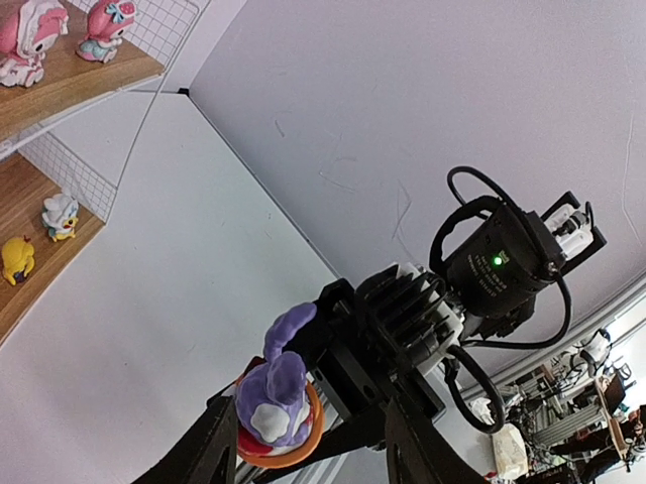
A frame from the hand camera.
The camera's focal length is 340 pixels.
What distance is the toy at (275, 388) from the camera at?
4.6 in
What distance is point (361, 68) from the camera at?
25.4 in
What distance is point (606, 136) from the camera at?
18.0 in
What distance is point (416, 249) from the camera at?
27.0 in
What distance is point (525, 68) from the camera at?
19.8 in
